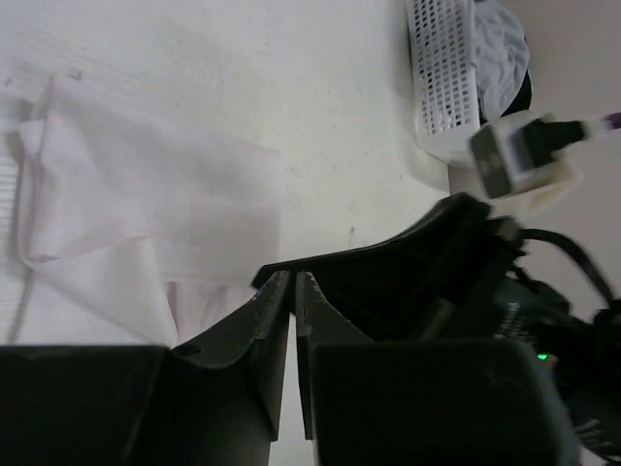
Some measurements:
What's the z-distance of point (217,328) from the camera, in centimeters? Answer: Roughly 8.9 centimeters from the viewpoint.
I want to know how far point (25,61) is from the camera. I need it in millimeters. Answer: Approximately 199 millimeters.
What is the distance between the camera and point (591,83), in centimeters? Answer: It's roughly 64.8 centimeters from the lens.
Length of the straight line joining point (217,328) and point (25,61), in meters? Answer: Estimated: 0.204 meters.
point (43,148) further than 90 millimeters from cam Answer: Yep
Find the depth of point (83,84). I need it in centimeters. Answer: It's about 21.8 centimeters away.
